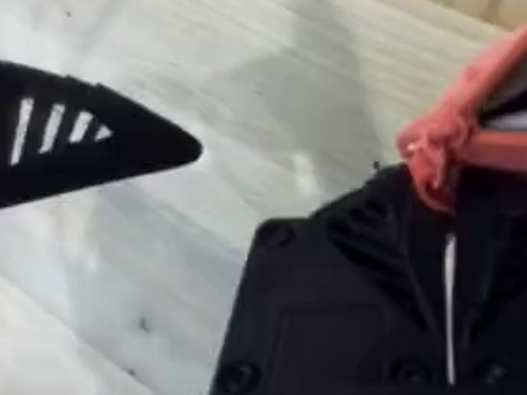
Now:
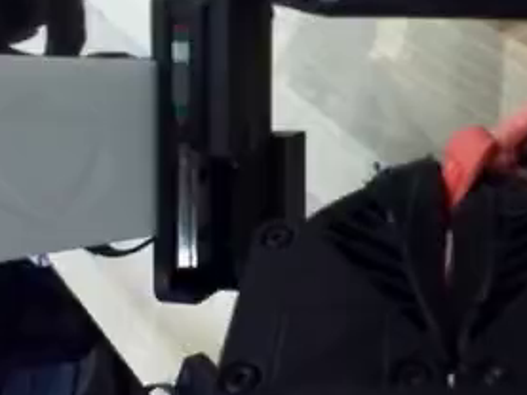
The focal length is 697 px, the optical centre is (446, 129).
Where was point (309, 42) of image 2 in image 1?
[170, 34]
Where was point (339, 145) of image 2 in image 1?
[222, 155]
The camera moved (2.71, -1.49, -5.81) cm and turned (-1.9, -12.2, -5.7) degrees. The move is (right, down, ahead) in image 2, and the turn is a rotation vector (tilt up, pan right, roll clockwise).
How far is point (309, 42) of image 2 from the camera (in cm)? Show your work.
Same point in image 1: (170, 34)
Lens distortion: small
With the camera's turn undone = (170, 34) rotated by (1.9, 12.2, 5.7) degrees = (340, -2)
Shift in y = -2 - 42 = -44 px
Pixels from centre = -2 - 129 = -131 px
Depth = (focal length * move down - pixels from centre * move ahead) / shift = (697 * (-1.49) - (-131) * (-5.81)) / (-44) = (-1038.53 - 761.11) / (-44) = -1799.64 / (-44) = 40.9 cm
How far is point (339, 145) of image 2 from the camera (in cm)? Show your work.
Same point in image 1: (222, 155)
Lens distortion: small
With the camera's turn undone = (222, 155) rotated by (1.9, 12.2, 5.7) degrees = (377, 117)
Shift in x = 377 - 339 = 38 px
Pixels from centre = 377 - 446 = -69 px
Depth = (focal length * move right - pixels from centre * move ahead) / shift = (697 * 2.71 - (-69) * (-5.81)) / 38 = (1888.87 - 400.89) / 38 = 1487.98 / 38 = 39.2 cm
